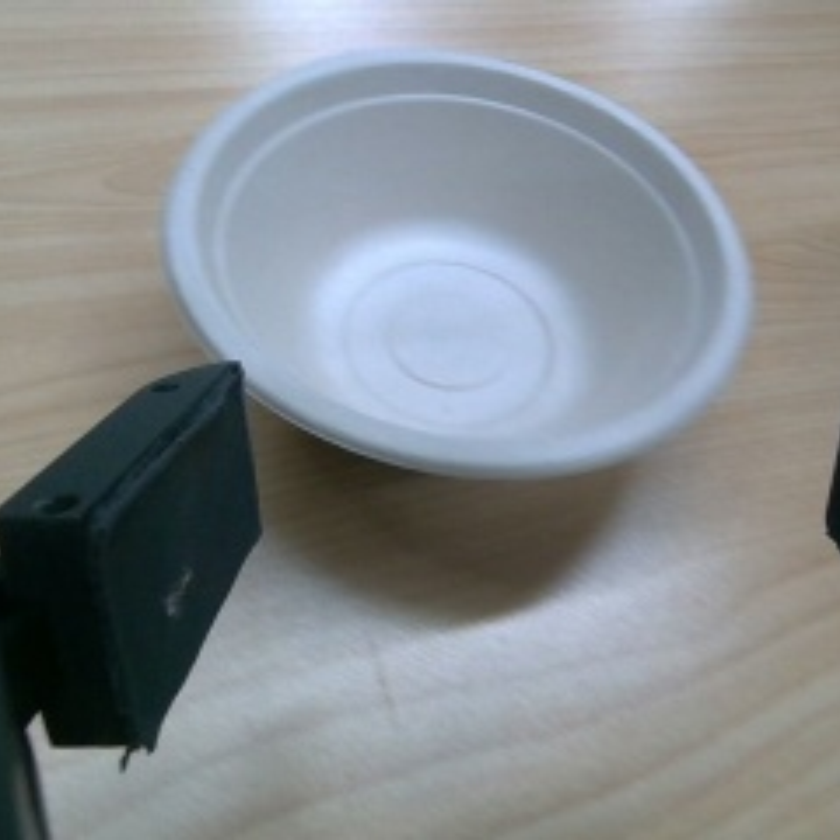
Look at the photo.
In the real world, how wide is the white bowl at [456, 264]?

Roughly 12.7 centimeters

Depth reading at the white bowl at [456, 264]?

Roughly 21.8 centimeters

